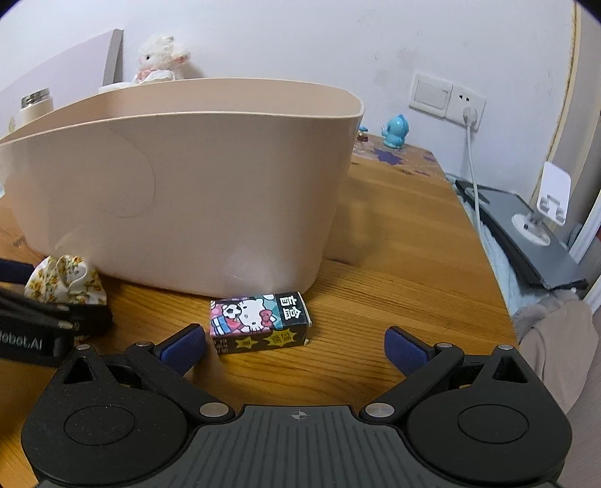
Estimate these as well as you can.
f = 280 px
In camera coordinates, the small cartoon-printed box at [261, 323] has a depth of one hundred forty millimetres.
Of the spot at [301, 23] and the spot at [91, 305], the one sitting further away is the spot at [301, 23].
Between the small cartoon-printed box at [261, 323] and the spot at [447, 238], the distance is two hundred twenty-eight millimetres.
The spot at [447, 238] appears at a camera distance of two hundred seventy-one millimetres.
